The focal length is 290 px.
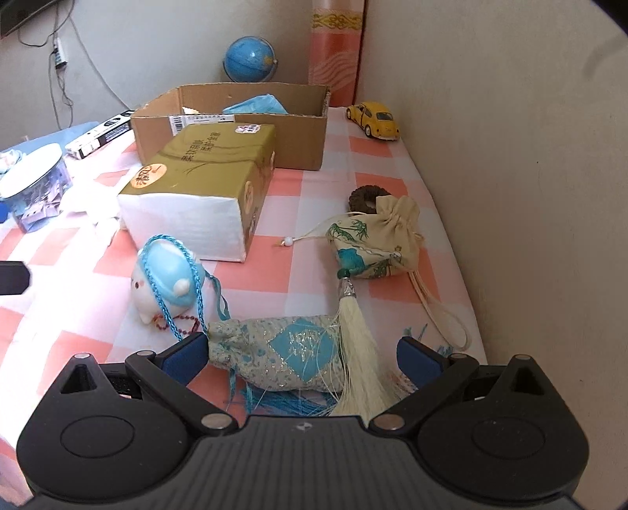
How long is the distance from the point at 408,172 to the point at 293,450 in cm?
33.9

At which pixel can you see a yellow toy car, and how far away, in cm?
(373, 119), 37.3 cm

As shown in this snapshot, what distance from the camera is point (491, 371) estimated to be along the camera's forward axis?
7.6 centimetres

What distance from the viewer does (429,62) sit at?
0.27 m

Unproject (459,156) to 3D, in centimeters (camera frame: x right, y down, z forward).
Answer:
(14.8, -10.7, 23.5)

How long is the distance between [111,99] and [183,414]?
1.68m

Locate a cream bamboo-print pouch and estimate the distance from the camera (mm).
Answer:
(373, 239), 207 mm

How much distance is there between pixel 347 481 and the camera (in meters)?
0.04

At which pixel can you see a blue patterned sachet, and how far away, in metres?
[283,353], 0.143 metres

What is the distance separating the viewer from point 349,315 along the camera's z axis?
0.532 feet

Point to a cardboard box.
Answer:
[235, 117]

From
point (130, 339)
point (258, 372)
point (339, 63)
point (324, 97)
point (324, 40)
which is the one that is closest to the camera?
point (258, 372)

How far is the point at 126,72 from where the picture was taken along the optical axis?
0.99 meters

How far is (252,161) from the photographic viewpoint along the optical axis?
0.20 m

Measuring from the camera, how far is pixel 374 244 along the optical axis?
20.5 cm

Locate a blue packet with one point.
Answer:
[255, 104]

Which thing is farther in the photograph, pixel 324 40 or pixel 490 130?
pixel 324 40

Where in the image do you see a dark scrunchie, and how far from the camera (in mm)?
[367, 195], 256 mm

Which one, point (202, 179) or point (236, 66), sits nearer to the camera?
point (202, 179)

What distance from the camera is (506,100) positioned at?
0.15 meters

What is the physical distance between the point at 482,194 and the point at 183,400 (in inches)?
9.49

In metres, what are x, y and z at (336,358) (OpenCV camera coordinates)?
(0.018, 0.047, 0.149)

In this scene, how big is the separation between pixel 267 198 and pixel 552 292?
242mm
